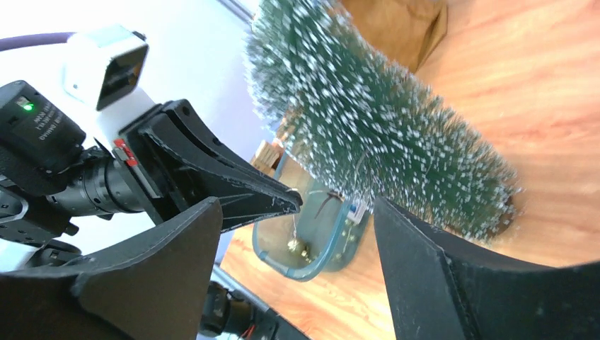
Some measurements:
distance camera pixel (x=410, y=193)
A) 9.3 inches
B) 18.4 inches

A)

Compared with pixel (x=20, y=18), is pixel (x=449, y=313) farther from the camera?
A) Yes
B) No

B)

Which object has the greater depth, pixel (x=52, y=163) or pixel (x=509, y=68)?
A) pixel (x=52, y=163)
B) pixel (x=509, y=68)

B)

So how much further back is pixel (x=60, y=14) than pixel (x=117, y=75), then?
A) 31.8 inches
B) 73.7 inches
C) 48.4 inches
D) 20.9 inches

D)

